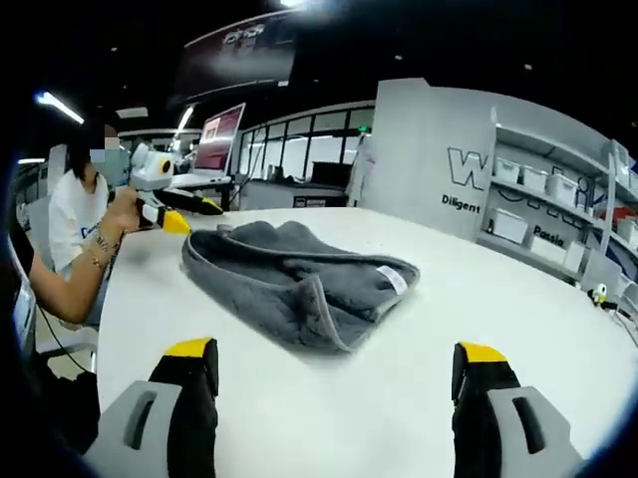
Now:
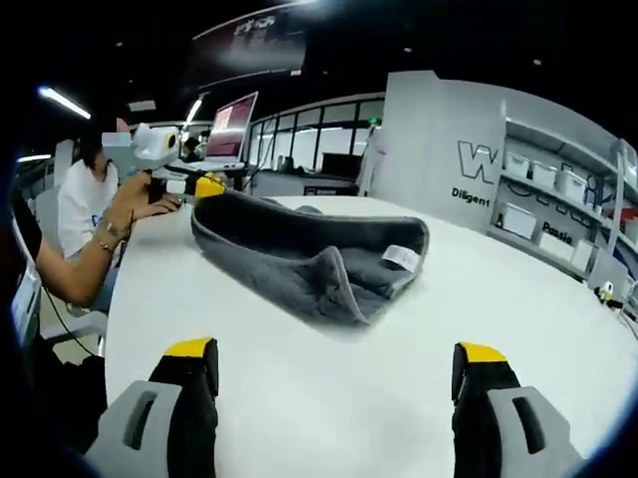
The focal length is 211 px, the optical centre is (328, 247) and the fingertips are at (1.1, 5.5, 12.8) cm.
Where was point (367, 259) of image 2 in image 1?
[352, 282]
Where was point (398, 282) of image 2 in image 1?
[382, 305]
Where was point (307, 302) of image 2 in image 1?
[289, 330]
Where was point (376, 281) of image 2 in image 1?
[360, 305]
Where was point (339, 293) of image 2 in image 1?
[319, 324]
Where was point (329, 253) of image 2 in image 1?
[311, 281]
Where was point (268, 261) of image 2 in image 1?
[252, 286]
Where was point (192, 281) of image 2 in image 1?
[178, 302]
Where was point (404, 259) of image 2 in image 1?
[391, 279]
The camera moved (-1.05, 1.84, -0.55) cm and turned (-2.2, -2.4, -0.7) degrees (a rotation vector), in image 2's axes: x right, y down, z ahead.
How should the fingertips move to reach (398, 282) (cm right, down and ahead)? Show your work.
Same point in image 1: (382, 305)
Lens distortion: small
Without the rotation = (382, 305) rotated by (2.2, 2.4, 0.7) degrees = (390, 298)
Shift in y = 298 - 282 = 16 px
Pixels from centre = 298 - 247 = 51 px
Depth = (focal length · move down - pixels from centre · move ahead) / shift = (211 · 1.84 - 51 · (-0.55)) / 16 = (388.24 - (-28.05)) / 16 = 416.29 / 16 = 26.0 cm
Right of the camera ≈ 9.0 cm
Down from the camera ≈ 4.5 cm
From the fingertips = (right, down, depth) - fingertips = (9.0, 4.5, 26.0) - (1.1, 5.5, 12.8) = (7.9, -1.0, 13.2) cm
Between the fingers? no
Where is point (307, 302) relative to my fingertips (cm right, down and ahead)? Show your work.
Same point in image 1: (289, 330)
Lens distortion: too large to triangulate
Depth ≈ 21.1 cm
Right of the camera ≈ -2.2 cm
Down from the camera ≈ 5.7 cm
From the fingertips = (right, down, depth) - fingertips = (-2.2, 5.7, 21.1) - (1.1, 5.5, 12.8) = (-3.3, 0.2, 8.3) cm
Between the fingers? no
